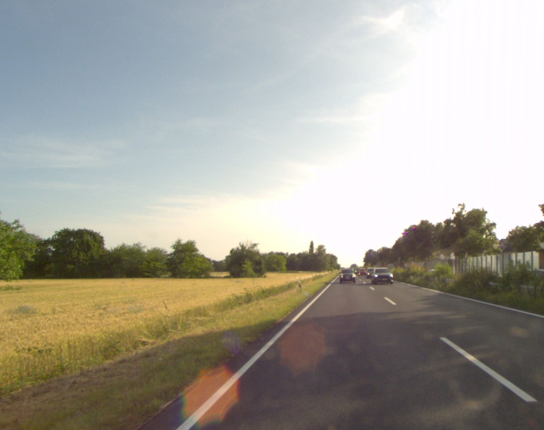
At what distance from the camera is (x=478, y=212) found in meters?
72.3

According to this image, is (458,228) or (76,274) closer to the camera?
(458,228)

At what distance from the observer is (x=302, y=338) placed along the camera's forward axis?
9213 millimetres

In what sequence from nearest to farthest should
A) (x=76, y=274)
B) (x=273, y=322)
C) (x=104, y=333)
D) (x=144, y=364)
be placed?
(x=144, y=364) → (x=273, y=322) → (x=104, y=333) → (x=76, y=274)

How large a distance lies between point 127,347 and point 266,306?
685cm

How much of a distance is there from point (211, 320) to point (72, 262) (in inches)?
3087

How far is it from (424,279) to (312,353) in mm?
27265

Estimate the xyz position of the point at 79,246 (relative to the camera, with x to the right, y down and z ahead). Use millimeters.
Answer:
(-37391, 7213, 86634)

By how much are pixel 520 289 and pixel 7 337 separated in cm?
1801

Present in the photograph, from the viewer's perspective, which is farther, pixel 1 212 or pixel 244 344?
pixel 1 212

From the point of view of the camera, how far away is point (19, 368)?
367 inches

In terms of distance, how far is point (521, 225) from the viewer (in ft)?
158

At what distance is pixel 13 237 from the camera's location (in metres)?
41.8

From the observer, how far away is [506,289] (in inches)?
566

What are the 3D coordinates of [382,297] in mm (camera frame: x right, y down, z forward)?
(6064, 4446, 19745)

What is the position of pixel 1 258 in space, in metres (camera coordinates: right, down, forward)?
(-24.48, 4.54, 41.45)

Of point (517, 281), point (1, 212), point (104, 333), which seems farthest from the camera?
point (1, 212)

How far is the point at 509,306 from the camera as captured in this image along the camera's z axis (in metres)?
12.8

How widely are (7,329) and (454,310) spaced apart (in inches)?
621

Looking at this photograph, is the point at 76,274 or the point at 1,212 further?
the point at 76,274

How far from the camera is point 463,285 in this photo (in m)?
19.7

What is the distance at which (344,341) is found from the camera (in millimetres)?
8367

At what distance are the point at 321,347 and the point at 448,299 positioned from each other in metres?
12.4
